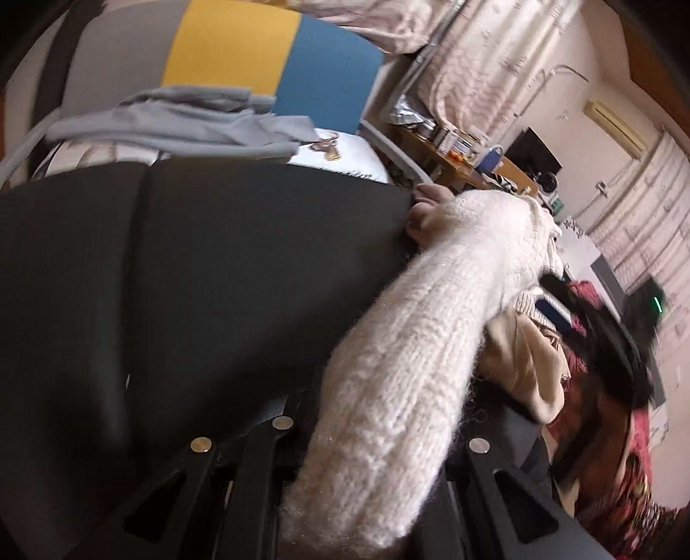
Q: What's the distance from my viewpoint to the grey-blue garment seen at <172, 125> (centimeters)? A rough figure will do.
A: Close to 46 cm.
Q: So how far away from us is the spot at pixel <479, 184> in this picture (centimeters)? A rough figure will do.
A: Close to 121 cm.
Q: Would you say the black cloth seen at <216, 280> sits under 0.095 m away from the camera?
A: No
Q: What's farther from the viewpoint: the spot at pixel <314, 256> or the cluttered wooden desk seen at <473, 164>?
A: The cluttered wooden desk seen at <473, 164> is more distant.
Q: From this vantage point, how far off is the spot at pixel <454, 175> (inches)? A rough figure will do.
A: The depth is 44 in.
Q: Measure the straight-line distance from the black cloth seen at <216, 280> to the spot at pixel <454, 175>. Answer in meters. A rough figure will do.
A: Straight line: 1.29 m.
